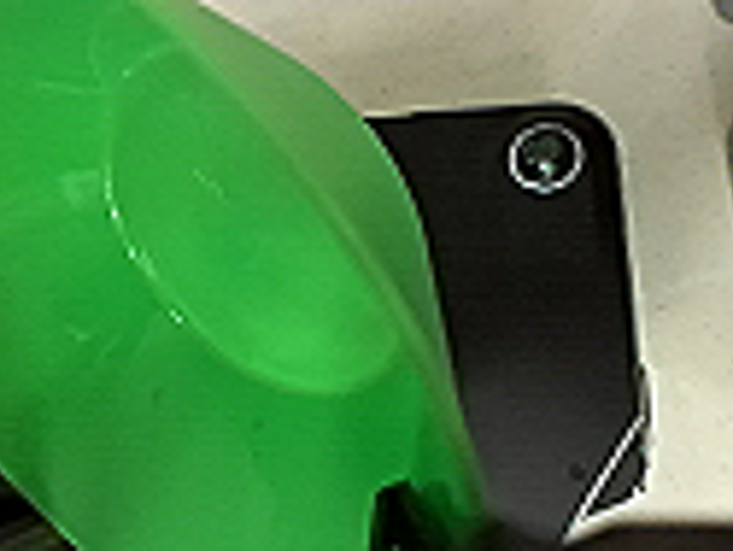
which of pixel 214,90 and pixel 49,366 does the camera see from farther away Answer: Pixel 49,366
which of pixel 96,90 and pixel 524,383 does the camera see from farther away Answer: Pixel 524,383
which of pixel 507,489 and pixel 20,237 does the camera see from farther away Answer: Pixel 507,489
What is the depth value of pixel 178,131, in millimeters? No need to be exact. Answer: 171 millimeters
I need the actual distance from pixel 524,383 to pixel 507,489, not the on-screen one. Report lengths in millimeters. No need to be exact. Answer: 78 millimeters
